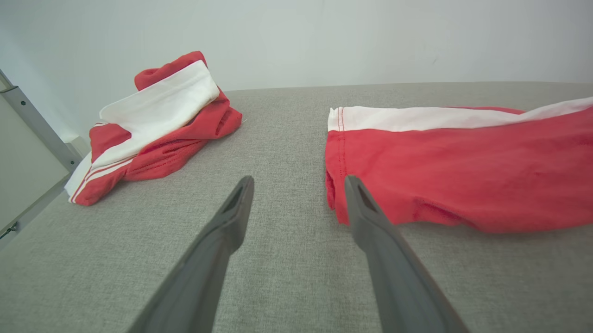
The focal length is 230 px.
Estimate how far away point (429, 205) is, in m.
0.154
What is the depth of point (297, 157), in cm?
24.9
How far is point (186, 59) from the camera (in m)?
0.249
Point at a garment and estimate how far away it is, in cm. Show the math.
Location: (163, 121)
Opposite edges: (118, 101), (166, 174)
Size in pixels = √((166 - 118)² + (174 - 101)²) = 87 px
Physical size ≈ 10.0 cm
Distance = focal length · physical size / size in pixels = 230 · 10.0 / 87 = 26.4 cm
